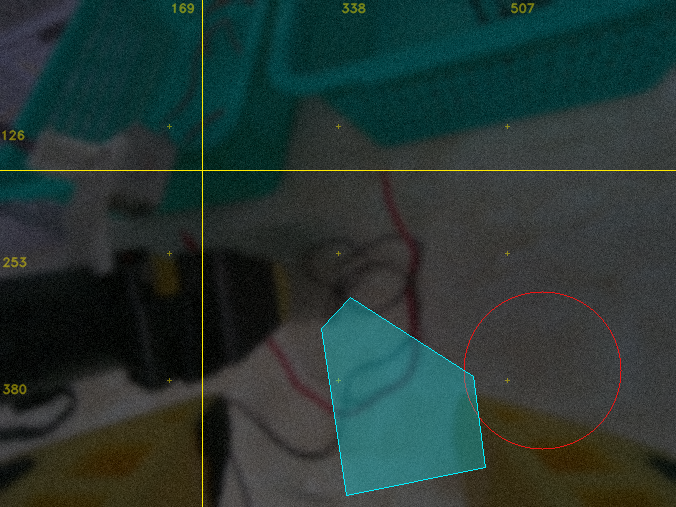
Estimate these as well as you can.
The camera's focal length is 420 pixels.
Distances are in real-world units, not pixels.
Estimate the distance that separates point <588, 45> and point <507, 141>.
8.1 centimetres
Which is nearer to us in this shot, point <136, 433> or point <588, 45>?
point <136, 433>
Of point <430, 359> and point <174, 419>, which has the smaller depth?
point <174, 419>
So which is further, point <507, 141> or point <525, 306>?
point <507, 141>
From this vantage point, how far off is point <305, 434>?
25.8 centimetres
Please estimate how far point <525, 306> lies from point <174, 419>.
21.2 centimetres
